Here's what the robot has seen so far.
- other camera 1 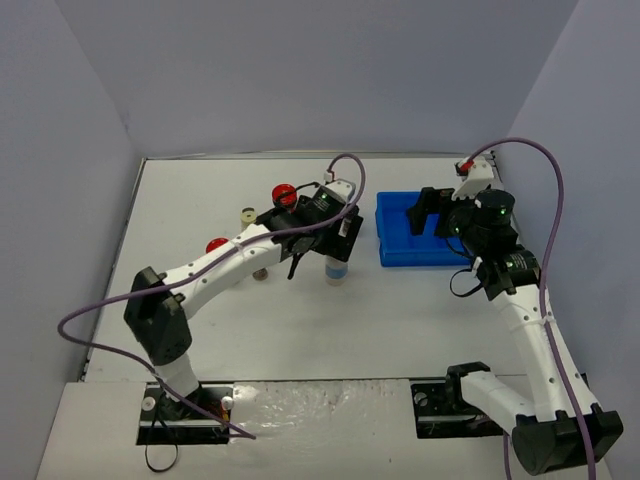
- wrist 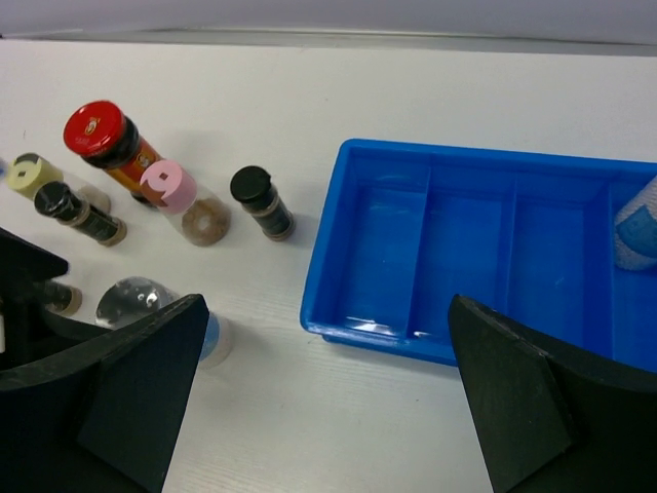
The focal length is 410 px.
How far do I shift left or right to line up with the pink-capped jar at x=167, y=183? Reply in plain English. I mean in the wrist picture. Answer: Looks like 16 centimetres to the left.
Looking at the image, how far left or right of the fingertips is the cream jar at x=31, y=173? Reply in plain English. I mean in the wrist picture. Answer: I'd say 32 centimetres to the left.
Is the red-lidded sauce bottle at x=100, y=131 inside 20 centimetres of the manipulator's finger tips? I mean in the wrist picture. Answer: No
